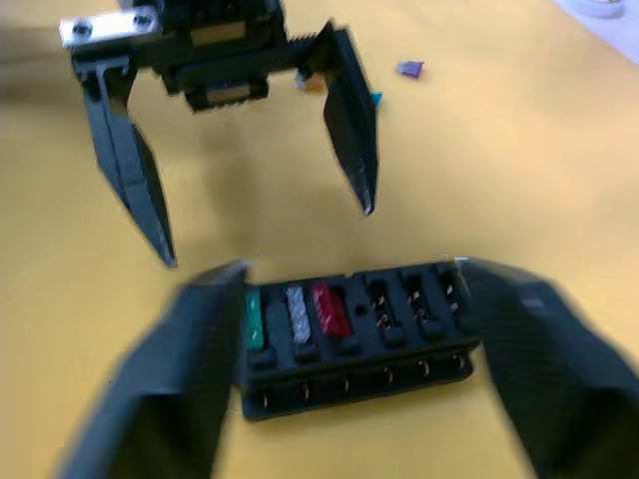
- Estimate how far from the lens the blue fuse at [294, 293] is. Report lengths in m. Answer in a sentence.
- Its depth is about 0.145 m.
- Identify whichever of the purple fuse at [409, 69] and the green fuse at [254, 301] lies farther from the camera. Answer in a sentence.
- The more distant is the purple fuse.
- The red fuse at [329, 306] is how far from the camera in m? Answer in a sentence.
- Its depth is about 0.141 m.
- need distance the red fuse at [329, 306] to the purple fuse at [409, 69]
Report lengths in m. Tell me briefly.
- Roughly 0.220 m in a straight line.
